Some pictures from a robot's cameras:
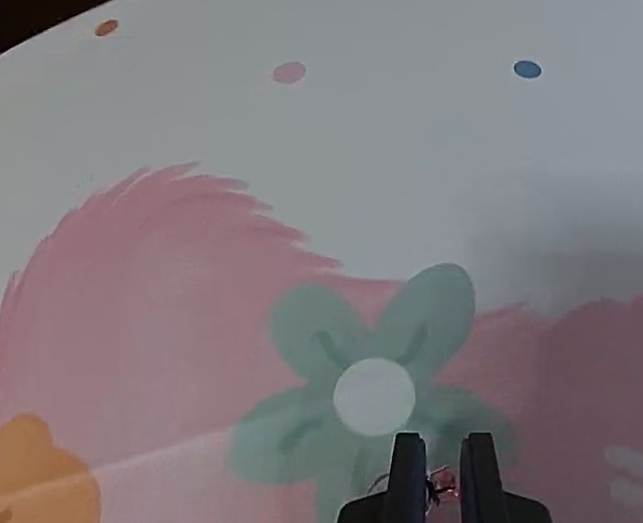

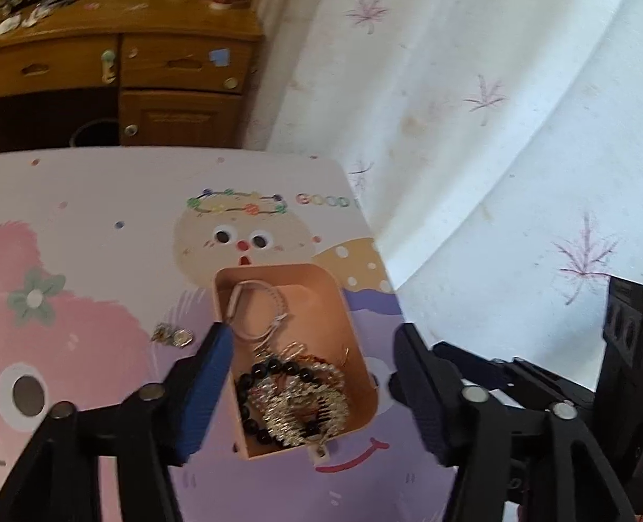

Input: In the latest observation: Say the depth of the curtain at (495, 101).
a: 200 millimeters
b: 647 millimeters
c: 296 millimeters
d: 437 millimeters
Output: c
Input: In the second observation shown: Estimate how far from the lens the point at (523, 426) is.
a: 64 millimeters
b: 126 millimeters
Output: a
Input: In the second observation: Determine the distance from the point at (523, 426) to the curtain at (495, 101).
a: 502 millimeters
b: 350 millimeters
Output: b
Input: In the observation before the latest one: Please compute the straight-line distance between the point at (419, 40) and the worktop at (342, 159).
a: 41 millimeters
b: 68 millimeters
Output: b
